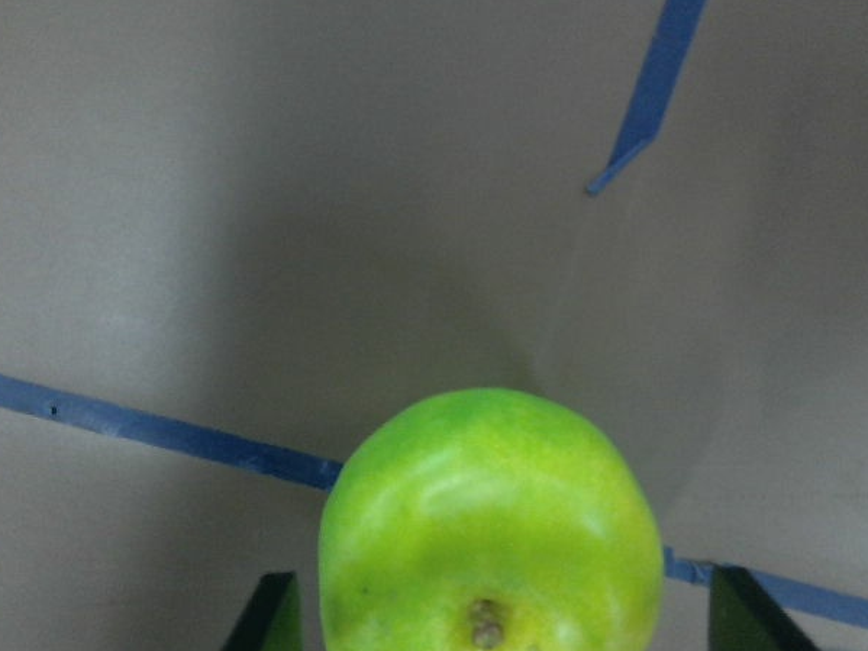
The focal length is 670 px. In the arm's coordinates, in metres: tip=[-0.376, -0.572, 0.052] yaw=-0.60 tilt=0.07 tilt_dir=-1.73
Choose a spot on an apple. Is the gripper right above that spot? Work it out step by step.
Apple: pixel (490, 544)
Spot straight below the gripper: (499, 584)
Gap right in the picture ≈ -0.003 m
Gap up in the picture ≈ 0.021 m
Picture right, in the arm's axes = (cos(yaw), sin(yaw)) = (cos(-0.60), sin(-0.60)) = (0.825, -0.565)
Picture up, in the arm's axes = (-sin(yaw), cos(yaw)) = (0.565, 0.825)
Move = gap right × picture right + gap up × picture up = -0.003 × (0.825, -0.565) + 0.021 × (0.565, 0.825) = (0.009, 0.019) m
New position = tip + move = (-0.376, -0.572) + (0.009, 0.019) = (-0.367, -0.553) m
Distance to move = √(0.009² + 0.019²) = 0.021 m
Lined up (within 0.02 m)? 0.021 ≥ 0.02, so no
